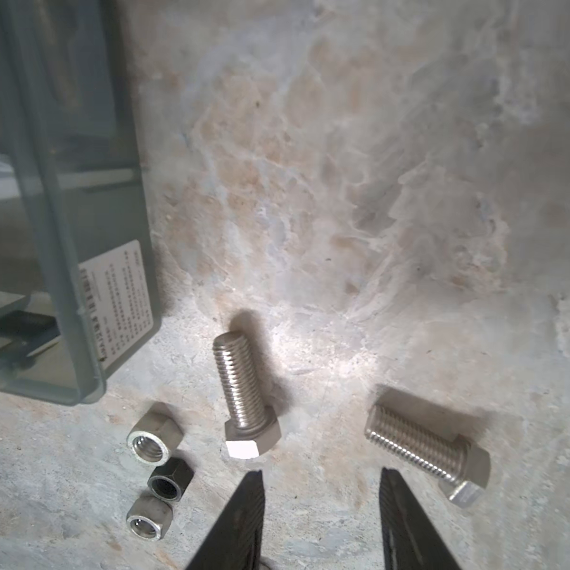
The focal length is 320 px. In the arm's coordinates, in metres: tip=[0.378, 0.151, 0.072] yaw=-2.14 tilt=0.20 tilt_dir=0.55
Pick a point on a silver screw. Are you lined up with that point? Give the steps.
Silver screw: at (455, 460)
Where the gripper would land: (339, 379)
Error right in the image ≈ 0.051 m
Error up in the image ≈ -0.020 m
Image right, in the arm's axes = (cos(yaw), sin(yaw)) = (cos(-2.14), sin(-2.14)) = (-0.539, -0.842)
Image up, in the arm's axes = (-sin(yaw), cos(yaw)) = (0.842, -0.539)
Move = error right × image right + error up × image up = 0.051 × (-0.539, -0.842) + (-0.020) × (0.842, -0.539) = (-0.044, -0.032) m
Target = tip + move = (0.378, 0.151) + (-0.044, -0.032) = (0.334, 0.119) m
Length of the move = √((-0.044)² + (-0.032)²) = 0.054 m
Lined up (within 0.02 m)? 0.054 ≥ 0.02, so no
